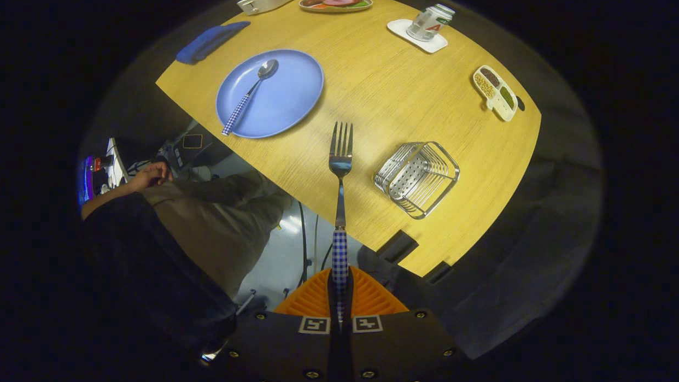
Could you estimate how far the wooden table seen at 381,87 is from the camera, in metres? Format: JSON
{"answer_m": 0.26}

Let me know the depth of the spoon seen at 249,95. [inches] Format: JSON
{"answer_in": 9}

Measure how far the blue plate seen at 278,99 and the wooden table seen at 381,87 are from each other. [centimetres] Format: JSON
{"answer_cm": 18}

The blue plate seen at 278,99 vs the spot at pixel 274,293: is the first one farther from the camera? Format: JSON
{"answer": false}

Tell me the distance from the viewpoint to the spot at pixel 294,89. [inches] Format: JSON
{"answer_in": 10}

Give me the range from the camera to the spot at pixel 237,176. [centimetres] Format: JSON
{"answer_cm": 59}

